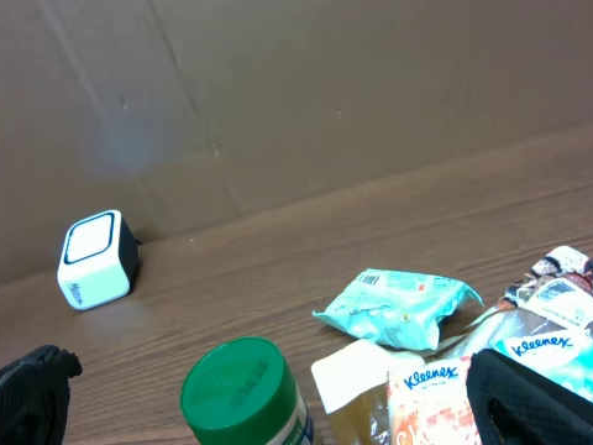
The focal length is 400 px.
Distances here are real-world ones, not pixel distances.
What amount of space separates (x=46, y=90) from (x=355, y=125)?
0.456 metres

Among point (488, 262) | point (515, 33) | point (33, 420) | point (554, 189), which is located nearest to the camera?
point (33, 420)

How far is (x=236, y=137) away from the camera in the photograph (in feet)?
1.946

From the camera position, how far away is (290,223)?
576mm

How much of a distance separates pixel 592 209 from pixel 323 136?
33.2cm

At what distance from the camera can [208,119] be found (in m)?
0.582

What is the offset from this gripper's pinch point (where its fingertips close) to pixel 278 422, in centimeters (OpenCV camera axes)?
(-0.5, 7.3, 12.0)

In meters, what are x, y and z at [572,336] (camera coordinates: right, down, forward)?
(0.148, 0.061, 0.220)

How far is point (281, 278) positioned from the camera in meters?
0.459

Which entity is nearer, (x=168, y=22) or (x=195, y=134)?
(x=168, y=22)

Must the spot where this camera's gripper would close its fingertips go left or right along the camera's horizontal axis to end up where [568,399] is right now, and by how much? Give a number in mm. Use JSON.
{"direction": "right", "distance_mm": 51}

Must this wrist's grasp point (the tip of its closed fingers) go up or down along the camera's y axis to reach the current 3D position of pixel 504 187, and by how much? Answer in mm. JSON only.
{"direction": "up", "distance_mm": 76}

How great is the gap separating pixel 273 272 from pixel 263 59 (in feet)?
0.944

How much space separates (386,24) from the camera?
516mm

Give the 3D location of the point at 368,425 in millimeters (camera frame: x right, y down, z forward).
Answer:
(44, 124, 247)

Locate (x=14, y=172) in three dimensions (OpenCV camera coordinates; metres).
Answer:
(-0.467, -0.083, 0.637)

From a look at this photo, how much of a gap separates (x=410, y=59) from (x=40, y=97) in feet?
1.756

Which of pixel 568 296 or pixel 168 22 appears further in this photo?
pixel 168 22

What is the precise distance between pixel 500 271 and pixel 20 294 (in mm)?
722

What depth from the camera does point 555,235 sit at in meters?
0.380

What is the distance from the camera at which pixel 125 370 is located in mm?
401

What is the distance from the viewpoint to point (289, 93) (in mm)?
560

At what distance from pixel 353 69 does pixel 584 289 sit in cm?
38.1

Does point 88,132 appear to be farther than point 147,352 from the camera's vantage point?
Yes

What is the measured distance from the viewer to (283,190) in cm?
63.0

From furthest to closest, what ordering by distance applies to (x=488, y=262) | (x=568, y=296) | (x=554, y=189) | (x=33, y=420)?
(x=554, y=189) > (x=488, y=262) > (x=568, y=296) > (x=33, y=420)

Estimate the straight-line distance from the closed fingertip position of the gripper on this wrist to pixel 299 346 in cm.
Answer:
27.1
